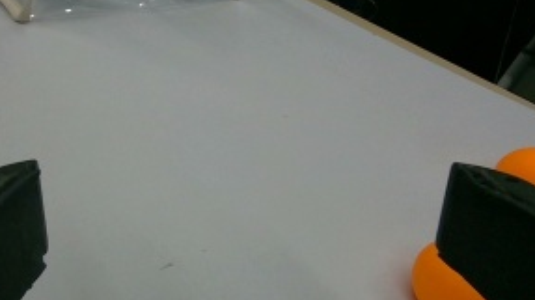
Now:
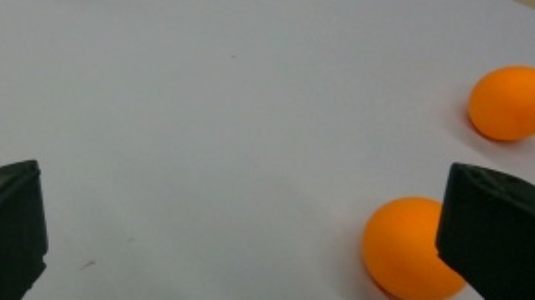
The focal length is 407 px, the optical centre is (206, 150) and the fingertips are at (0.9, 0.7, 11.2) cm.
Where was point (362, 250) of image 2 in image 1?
[412, 287]
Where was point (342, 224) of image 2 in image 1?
[390, 263]
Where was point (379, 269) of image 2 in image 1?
out of view
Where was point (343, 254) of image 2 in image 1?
[394, 289]
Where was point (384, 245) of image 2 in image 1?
[432, 281]
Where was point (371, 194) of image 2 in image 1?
[415, 241]
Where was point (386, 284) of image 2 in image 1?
out of view
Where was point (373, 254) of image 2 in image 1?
[423, 290]
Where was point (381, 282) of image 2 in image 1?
out of view
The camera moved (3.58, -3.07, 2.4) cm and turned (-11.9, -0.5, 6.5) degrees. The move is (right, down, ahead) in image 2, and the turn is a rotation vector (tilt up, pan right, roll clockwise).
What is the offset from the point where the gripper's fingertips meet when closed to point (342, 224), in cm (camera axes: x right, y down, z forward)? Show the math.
Match in image 1: (390, 263)
Lens distortion: small
Without the rotation = (390, 263) rotated by (11.9, 0.5, -6.5) degrees = (395, 155)
Shift in y = 155 − 224 = -69 px
Pixels from centre = 155 − 150 = 5 px
Depth = (focal length × move down − pixels from centre × move ahead) / shift = (407 × (-3.07) − 5 × 2.4) / (-69) = (-1249.49 − 12) / (-69) = -1261.49 / (-69) = 18.3 cm
Right of the camera = (x − centre x) × depth / focal length = (342 − 206) × 18.3 / 407 = 6.1 cm
Down from the camera = (y − centre y) × depth / focal length = (224 − 150) × 18.3 / 407 = 3.3 cm
From the fingertips = (right, down, depth) − fingertips = (6.1, 3.3, 18.3) − (0.9, 0.7, 11.2) = (5.2, 2.6, 7.1) cm
Between the fingers? no
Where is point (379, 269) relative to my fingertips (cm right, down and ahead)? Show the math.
Match in image 1: out of view, so can't triangulate
Depth ≈ 15.4 cm
Right of the camera = (x − centre x) × depth / focal length = (379 − 206) × 15.4 / 407 = 6.5 cm
Down from the camera = (y − centre y) × depth / focal length = (269 − 150) × 15.4 / 407 = 4.5 cm
From the fingertips = (right, down, depth) − fingertips = (6.5, 4.5, 15.4) − (0.9, 0.7, 11.2) = (5.6, 3.8, 4.2) cm
Between the fingers? no
